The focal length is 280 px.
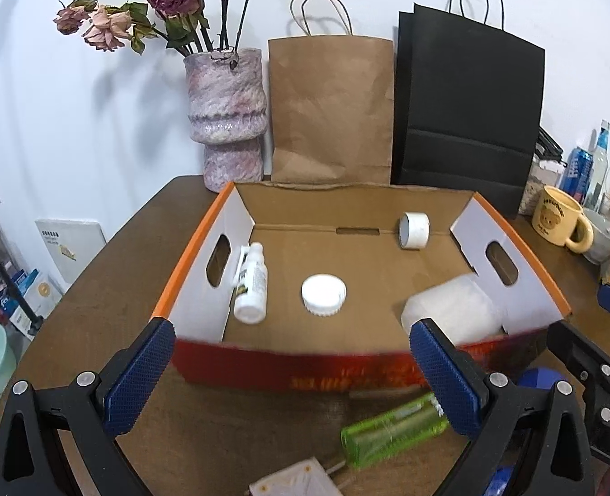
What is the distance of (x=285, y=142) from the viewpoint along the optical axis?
0.45 metres

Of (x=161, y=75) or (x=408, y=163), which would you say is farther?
(x=161, y=75)

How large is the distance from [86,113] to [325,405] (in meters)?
0.76

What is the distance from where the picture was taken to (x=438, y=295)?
215 mm

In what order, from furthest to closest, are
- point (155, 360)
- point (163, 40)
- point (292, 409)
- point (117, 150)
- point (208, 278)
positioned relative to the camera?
point (117, 150)
point (163, 40)
point (208, 278)
point (292, 409)
point (155, 360)

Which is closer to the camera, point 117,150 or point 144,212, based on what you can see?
point 144,212

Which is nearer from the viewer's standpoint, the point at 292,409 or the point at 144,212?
the point at 292,409

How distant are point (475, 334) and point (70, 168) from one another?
0.93m

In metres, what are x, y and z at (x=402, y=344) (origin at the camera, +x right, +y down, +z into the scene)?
(0.086, 0.085, 0.225)

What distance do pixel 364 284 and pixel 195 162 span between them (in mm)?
439

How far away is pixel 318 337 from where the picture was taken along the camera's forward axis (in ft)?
0.76

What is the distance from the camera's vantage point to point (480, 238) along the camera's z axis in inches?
11.68

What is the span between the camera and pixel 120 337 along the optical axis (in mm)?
216

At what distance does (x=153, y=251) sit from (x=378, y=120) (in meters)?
0.38

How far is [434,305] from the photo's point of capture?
0.684 feet

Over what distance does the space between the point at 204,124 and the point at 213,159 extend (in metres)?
0.07

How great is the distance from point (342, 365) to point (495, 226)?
25.4 centimetres

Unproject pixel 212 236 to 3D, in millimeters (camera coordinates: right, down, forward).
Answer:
(-87, -11, 251)

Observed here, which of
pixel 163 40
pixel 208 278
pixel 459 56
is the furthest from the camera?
pixel 163 40

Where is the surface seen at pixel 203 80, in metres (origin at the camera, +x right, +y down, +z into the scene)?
(-0.143, -0.237, 0.326)

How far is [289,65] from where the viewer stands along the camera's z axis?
37.8 cm

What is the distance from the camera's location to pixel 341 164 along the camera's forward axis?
0.44 metres

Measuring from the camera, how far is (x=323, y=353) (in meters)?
0.14
